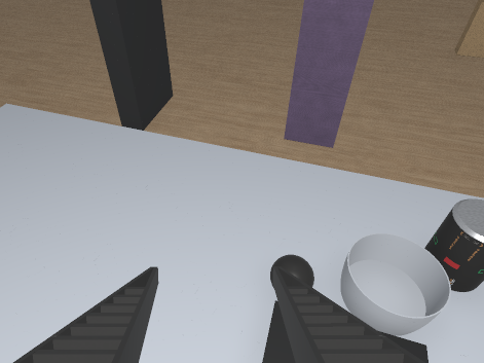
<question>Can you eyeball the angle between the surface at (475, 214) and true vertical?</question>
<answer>around 90 degrees</answer>
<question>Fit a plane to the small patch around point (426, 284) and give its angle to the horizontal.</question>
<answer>around 84 degrees</answer>
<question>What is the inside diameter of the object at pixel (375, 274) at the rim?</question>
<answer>around 11 cm</answer>
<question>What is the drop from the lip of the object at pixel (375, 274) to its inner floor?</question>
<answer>around 6 cm</answer>
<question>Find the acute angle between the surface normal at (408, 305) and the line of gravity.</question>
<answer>around 0 degrees</answer>
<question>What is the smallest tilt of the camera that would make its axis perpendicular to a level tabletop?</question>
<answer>around 46 degrees</answer>
